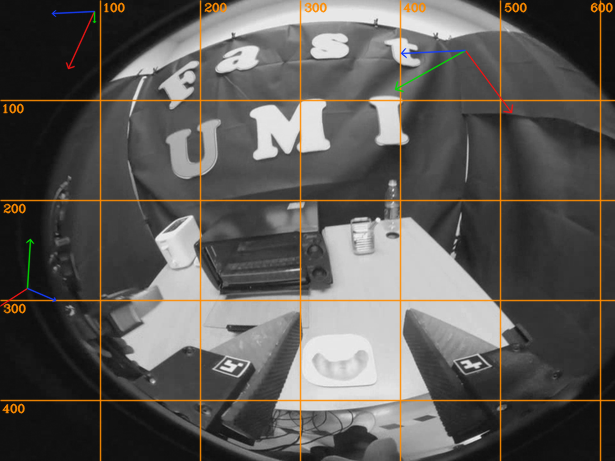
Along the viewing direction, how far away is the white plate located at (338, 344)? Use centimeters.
35.7 centimeters
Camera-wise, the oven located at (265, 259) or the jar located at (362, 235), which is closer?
The oven
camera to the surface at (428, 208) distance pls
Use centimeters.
99.1 centimeters
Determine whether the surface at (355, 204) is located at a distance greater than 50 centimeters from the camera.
Yes
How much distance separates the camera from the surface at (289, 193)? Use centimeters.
99.5 centimeters
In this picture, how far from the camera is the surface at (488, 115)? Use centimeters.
54.1 centimeters
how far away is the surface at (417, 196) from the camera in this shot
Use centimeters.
97.1 centimeters
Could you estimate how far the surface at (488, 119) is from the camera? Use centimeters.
55.3 centimeters
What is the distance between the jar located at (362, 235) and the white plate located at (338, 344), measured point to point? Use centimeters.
42.8 centimeters
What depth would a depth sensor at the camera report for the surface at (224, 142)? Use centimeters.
87.5 centimeters
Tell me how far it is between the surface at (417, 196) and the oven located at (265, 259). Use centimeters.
85.9 centimeters
